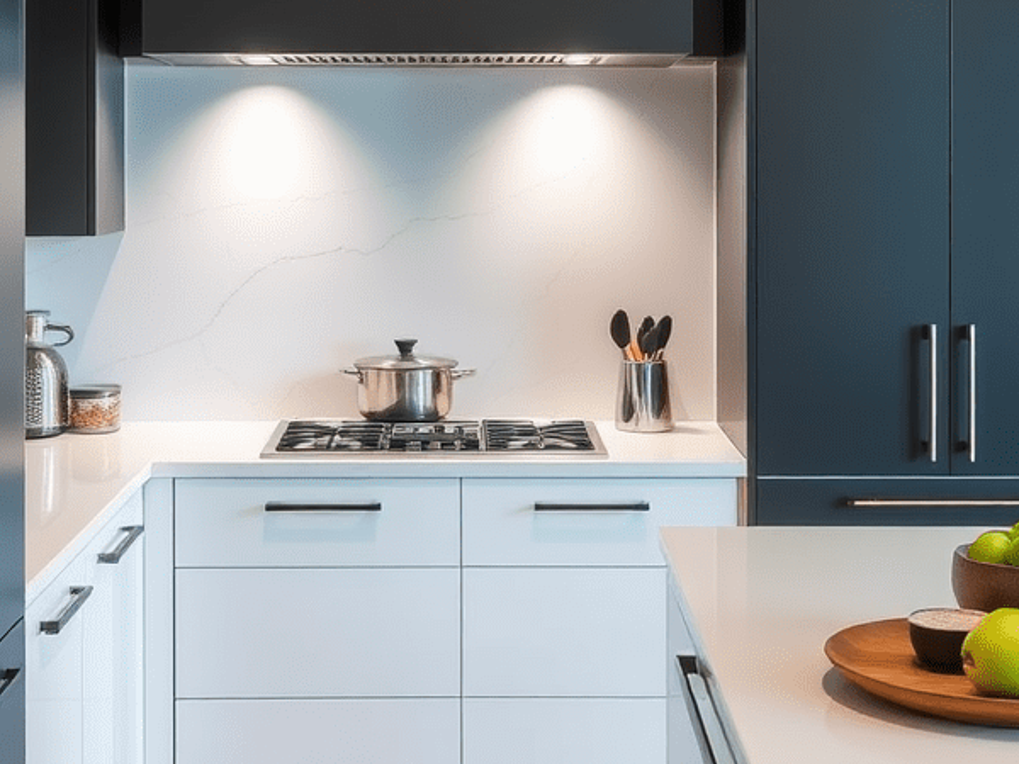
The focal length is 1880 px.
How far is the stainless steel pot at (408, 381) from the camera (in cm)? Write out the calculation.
Opposite edges: (340, 372), (476, 372)
Actual size ≈ 30.5 cm
Size in pixels = 476 − 340 = 136 px
Depth = focal length × actual size / size in pixels = 1880 × 30.5 / 136 = 421.6 cm
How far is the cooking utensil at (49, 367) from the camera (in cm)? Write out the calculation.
Opposite edges: (47, 312), (47, 437)
Actual size ≈ 27.7 cm
Size in pixels = 437 − 312 = 125 px
Depth = focal length × actual size / size in pixels = 1880 × 27.7 / 125 = 416.6 cm
